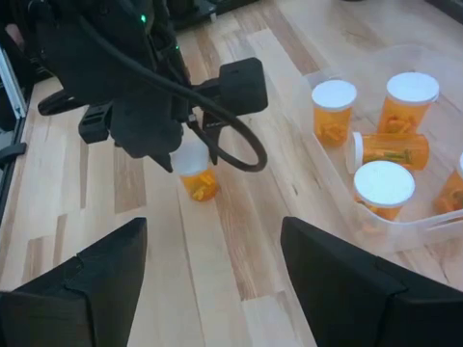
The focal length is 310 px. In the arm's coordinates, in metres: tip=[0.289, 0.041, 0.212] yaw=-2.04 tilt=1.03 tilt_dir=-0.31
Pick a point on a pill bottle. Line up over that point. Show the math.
Pill bottle: at (412, 87)
Spot straight below the gripper: (262, 342)
Offset right in the picture ≈ 0.187 m
Offset up in the picture ≈ 0.210 m
Picture right, in the arm's axes = (cos(yaw), sin(yaw)) = (cos(-2.04), sin(-2.04)) = (-0.452, -0.892)
Picture up, in the arm's axes = (-sin(yaw), cos(yaw)) = (0.892, -0.452)
Move = offset right × picture right + offset up × picture up = 0.187 × (-0.452, -0.892) + 0.210 × (0.892, -0.452) = (0.103, -0.262) m
Target = tip + move = (0.289, 0.041) + (0.103, -0.262) = (0.392, -0.221) m
Length of the move = √(0.103² + (-0.262)²) = 0.282 m
Lined up already (within 0.02 m)? 0.282 ≥ 0.02, so no
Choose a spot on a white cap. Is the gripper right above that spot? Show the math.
White cap: at (384, 184)
Spot straight below the gripper: (262, 342)
Offset right in the picture ≈ 0.124 m
Offset up in the picture ≈ 0.103 m
Picture right, in the arm's axes = (cos(yaw), sin(yaw)) = (cos(-2.04), sin(-2.04)) = (-0.452, -0.892)
Picture up, in the arm's axes = (-sin(yaw), cos(yaw)) = (0.892, -0.452)
Move = offset right × picture right + offset up × picture up = 0.124 × (-0.452, -0.892) + 0.103 × (0.892, -0.452) = (0.036, -0.157) m
Target = tip + move = (0.289, 0.041) + (0.036, -0.157) = (0.325, -0.116) m
Length of the move = √(0.036² + (-0.157)²) = 0.161 m
Lined up (within 0.02 m)? 0.161 ≥ 0.02, so no
